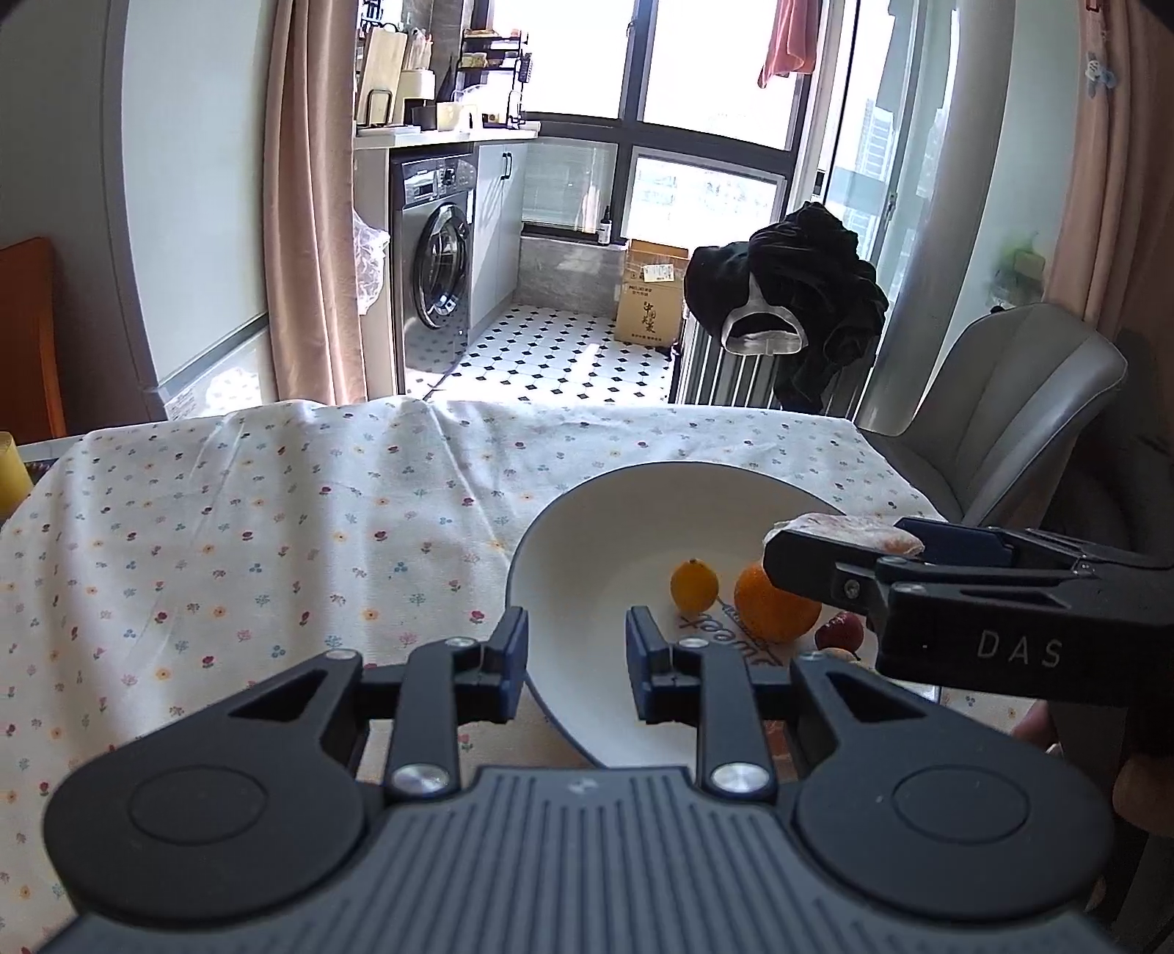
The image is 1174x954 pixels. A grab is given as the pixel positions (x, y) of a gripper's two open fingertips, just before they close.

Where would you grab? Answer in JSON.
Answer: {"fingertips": [[674, 636], [708, 556]]}

